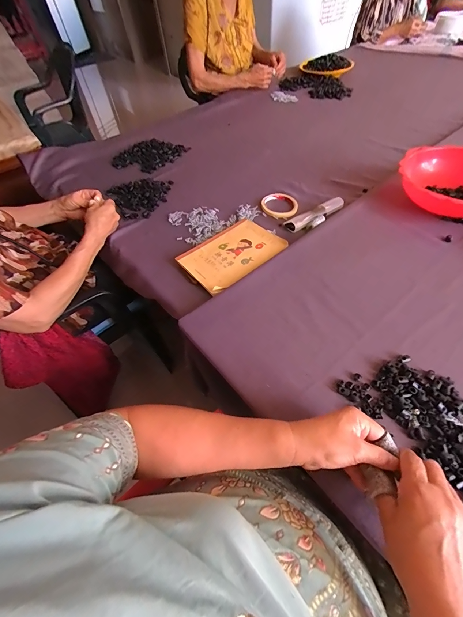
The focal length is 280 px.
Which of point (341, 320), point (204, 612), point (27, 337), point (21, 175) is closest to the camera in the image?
point (204, 612)

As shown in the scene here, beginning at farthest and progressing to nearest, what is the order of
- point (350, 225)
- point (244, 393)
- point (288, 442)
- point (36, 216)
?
point (36, 216)
point (350, 225)
point (244, 393)
point (288, 442)

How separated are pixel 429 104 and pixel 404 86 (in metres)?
0.214

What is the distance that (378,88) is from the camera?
4.005 feet

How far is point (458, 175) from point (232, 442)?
802 mm

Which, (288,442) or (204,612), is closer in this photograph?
(204,612)

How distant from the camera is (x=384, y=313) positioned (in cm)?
49.4

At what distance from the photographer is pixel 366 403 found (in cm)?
39.5

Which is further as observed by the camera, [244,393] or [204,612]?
[244,393]

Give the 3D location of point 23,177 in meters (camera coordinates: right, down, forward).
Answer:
(-0.932, -0.587, 1.255)

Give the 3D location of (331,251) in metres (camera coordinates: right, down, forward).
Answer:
(0.205, -0.117, 0.577)

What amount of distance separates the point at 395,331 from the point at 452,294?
0.484 feet

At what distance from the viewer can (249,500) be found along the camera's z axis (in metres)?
0.314

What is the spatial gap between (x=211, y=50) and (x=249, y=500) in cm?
166.3

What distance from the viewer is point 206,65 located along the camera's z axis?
4.175 ft

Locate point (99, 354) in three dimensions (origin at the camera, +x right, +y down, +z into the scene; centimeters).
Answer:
(-36.1, 12.5, 76.4)

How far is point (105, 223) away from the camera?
66.2cm

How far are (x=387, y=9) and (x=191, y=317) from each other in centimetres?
253.5

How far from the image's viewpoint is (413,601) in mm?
238

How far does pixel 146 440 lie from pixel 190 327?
20.8 cm

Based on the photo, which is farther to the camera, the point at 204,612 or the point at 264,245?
the point at 264,245

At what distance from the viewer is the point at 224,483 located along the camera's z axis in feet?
1.128

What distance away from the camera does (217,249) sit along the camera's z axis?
24.75 inches
